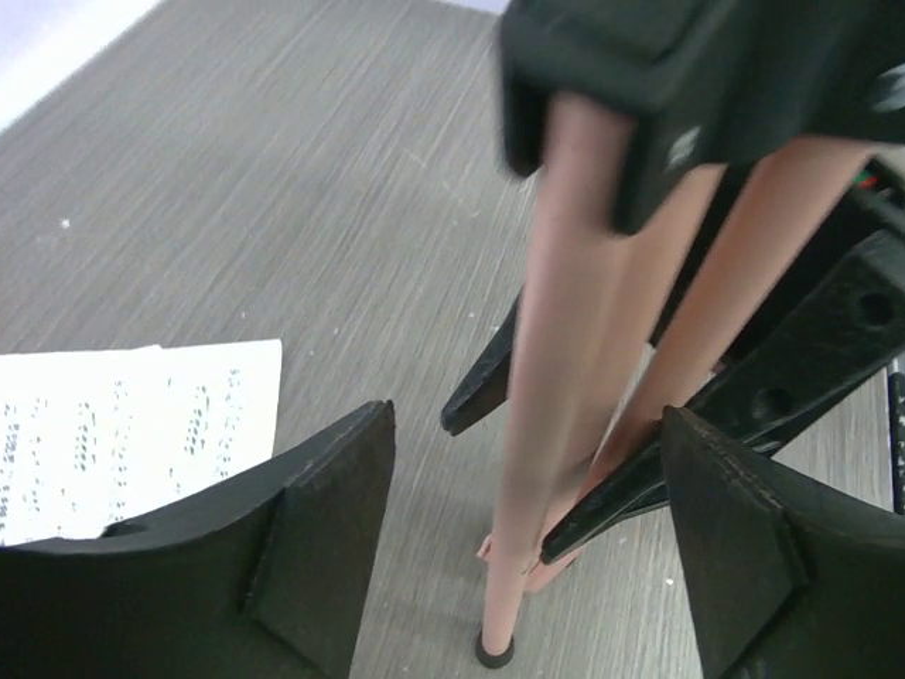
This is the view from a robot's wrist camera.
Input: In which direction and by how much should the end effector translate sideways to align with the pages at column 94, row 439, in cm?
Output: left by 25.5 cm
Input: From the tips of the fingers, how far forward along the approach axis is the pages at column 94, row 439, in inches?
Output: 4.0 in
